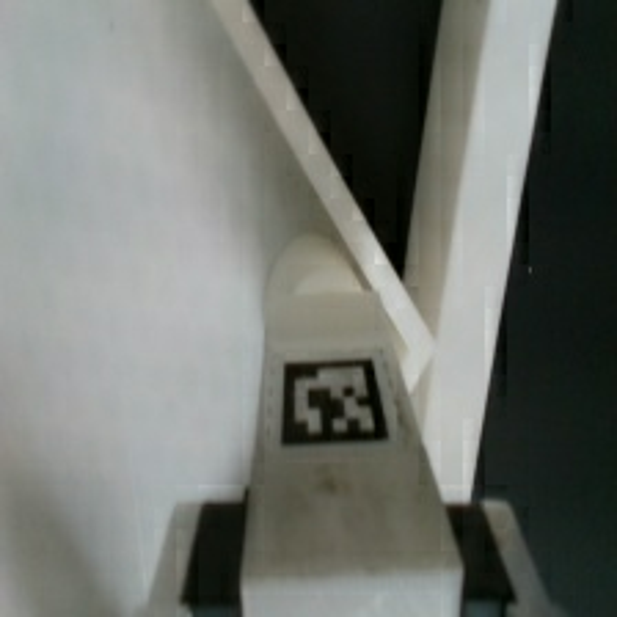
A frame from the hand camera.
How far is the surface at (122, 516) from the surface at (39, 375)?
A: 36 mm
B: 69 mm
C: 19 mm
A

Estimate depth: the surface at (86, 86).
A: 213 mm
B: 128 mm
B

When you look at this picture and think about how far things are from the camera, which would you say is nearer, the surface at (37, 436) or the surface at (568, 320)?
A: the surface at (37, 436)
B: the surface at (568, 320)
A

